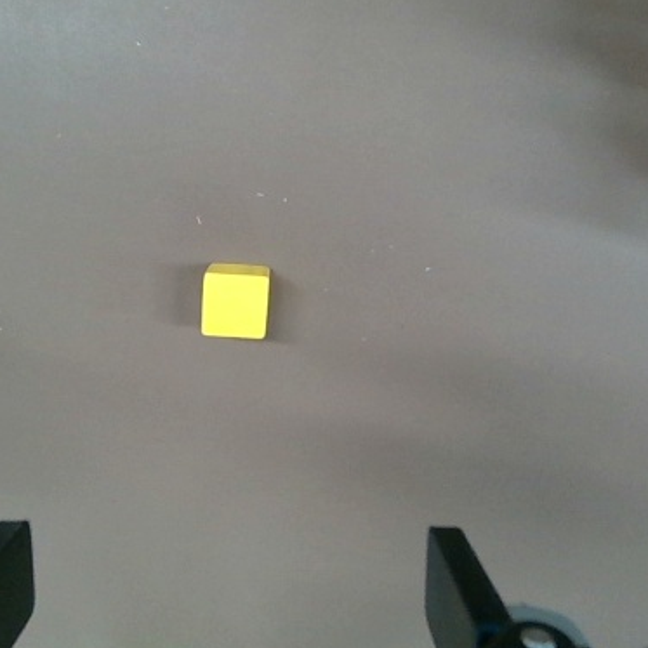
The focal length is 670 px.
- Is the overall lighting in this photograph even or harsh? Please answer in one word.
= Even
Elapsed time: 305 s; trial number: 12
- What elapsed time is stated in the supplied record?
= The stated elapsed time is 305 s.
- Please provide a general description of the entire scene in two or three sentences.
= A single yellow block with slightly rounded edges rests on a plain grey surface marked by a few small pale specks. Soft shadows fall on either side of the block. Dark gripper parts are visible at the lower left and lower right of the image.
- What vertical offset, in the gripper frame, lies between the block at pixel (237, 301) and the gripper's approach axis? Measure in centimetres. Just the number. Use signs: + is up.
= 1.6
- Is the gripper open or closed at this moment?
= The gripper is open.
